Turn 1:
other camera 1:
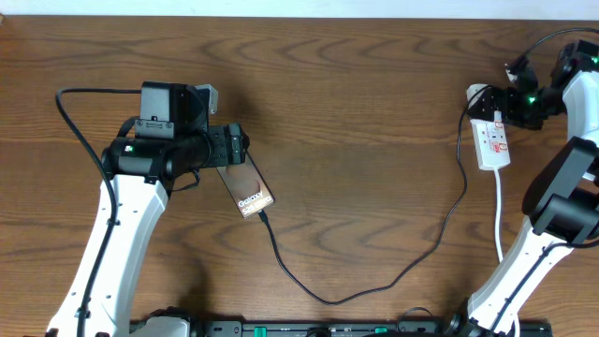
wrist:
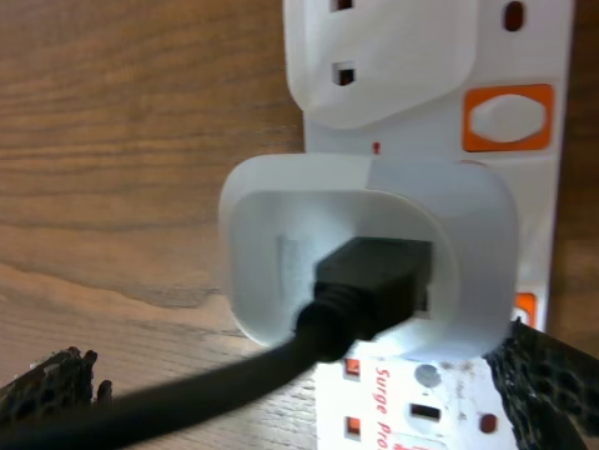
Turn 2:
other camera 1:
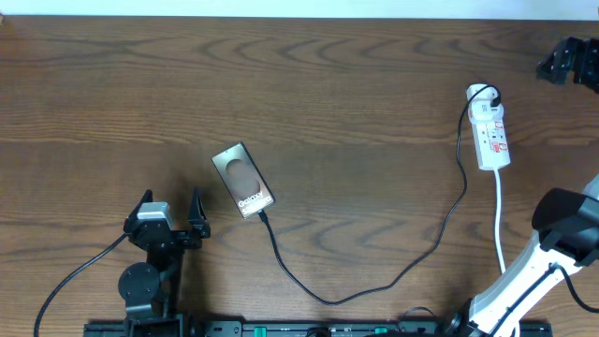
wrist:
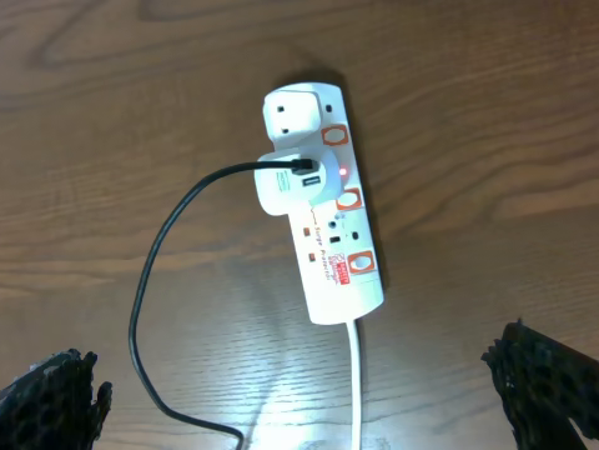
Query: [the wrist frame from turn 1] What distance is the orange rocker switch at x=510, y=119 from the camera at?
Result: Approximately 0.104 m
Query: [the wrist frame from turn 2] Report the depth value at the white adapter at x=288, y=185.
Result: Approximately 0.327 m
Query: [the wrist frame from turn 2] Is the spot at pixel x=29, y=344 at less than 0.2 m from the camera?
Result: Nope
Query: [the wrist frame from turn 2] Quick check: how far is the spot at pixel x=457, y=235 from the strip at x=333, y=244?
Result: Approximately 0.110 m
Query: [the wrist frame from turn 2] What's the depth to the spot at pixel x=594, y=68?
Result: Approximately 0.340 m
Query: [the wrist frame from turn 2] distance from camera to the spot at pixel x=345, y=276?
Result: Approximately 0.352 m
